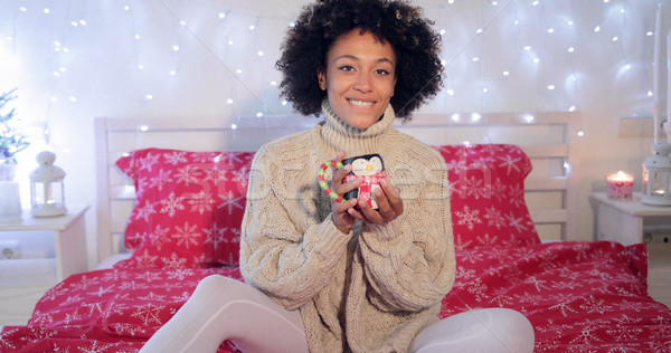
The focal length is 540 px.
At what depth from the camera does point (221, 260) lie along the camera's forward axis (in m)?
1.81

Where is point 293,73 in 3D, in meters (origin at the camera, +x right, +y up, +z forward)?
(-0.11, 0.28, 1.46)

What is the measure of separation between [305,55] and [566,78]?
1358 millimetres

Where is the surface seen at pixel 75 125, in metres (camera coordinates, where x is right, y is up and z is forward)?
(-1.03, 0.20, 2.15)

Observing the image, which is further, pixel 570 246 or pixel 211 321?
pixel 570 246

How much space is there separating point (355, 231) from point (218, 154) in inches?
38.1

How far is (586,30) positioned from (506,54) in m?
0.36

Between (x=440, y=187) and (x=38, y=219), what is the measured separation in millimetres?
1416

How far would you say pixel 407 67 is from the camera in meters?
1.43

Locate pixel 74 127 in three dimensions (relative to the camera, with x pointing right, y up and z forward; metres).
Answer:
(-1.03, 0.19, 2.15)

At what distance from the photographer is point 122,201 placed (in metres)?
2.19

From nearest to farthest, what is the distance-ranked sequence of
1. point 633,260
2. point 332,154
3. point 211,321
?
point 211,321 < point 332,154 < point 633,260

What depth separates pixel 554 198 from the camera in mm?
2303

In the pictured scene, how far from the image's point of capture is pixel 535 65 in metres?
2.26

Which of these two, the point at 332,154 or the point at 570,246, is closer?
the point at 332,154

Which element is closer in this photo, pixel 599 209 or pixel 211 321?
pixel 211 321

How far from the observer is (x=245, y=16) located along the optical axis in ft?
6.98

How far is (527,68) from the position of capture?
2256 millimetres

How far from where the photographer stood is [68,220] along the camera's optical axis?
185 cm

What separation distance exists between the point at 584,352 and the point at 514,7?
1.51m

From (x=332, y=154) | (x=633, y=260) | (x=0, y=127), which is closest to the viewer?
(x=332, y=154)

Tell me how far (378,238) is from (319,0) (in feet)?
2.19

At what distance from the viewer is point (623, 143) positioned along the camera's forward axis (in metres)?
2.32
